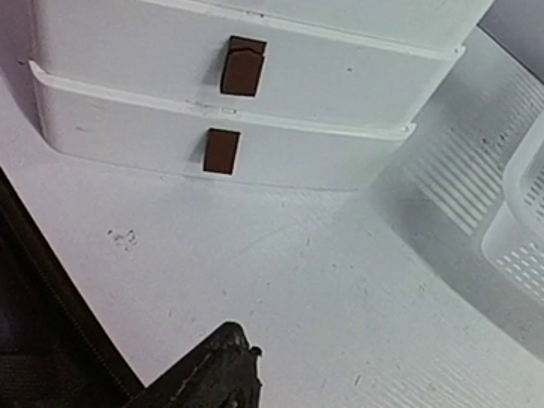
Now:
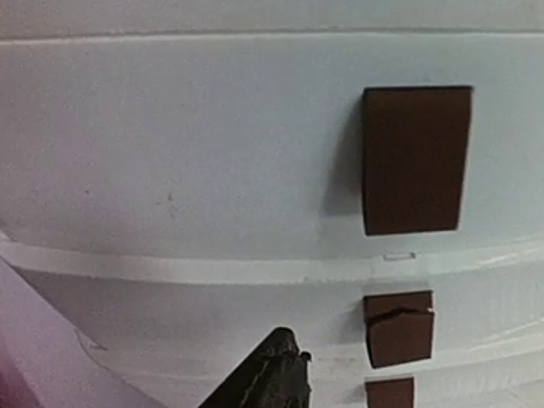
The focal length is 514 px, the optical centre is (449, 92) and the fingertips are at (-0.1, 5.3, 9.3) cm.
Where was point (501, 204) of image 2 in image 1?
out of view
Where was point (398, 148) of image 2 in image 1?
out of view
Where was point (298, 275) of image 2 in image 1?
[203, 9]
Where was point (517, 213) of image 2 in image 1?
[315, 3]
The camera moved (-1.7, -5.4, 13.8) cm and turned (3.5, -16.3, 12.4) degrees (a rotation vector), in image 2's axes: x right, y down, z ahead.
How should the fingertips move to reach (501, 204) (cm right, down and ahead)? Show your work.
In image 1: out of view, so can't triangulate
Depth ≈ 12.6 cm
Right of the camera = (x - centre x) × depth / focal length = (501 - 449) × 12.6 / 514 = 1.3 cm
Down from the camera = (y - centre y) × depth / focal length = (204 - 92) × 12.6 / 514 = 2.7 cm
Offset = (right, down, depth) - fingertips = (1.3, 2.7, 12.6) - (-0.1, 5.3, 9.3) = (1.4, -2.6, 3.3) cm
Between the fingers? no
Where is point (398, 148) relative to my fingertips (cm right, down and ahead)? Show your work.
In image 1: out of view, so can't triangulate
Depth ≈ 9.6 cm
Right of the camera = (x - centre x) × depth / focal length = (398 - 449) × 9.6 / 514 = -1.0 cm
Down from the camera = (y - centre y) × depth / focal length = (148 - 92) × 9.6 / 514 = 1.0 cm
Offset = (right, down, depth) - fingertips = (-1.0, 1.0, 9.6) - (-0.1, 5.3, 9.3) = (-0.9, -4.3, 0.3) cm
Between the fingers? no
